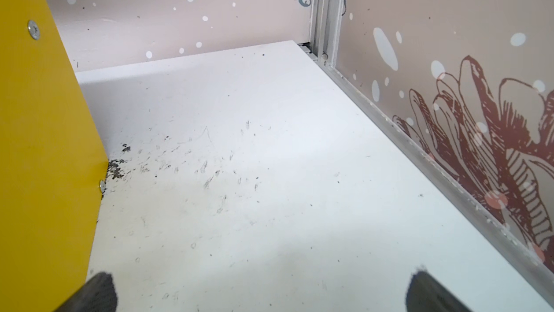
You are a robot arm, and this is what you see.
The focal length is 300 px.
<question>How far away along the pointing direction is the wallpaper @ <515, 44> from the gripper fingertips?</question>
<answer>Approximately 17.6cm</answer>
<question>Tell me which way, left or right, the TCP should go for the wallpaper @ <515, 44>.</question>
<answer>Right</answer>
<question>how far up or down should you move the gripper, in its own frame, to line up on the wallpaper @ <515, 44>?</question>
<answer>Up: 2.7cm</answer>
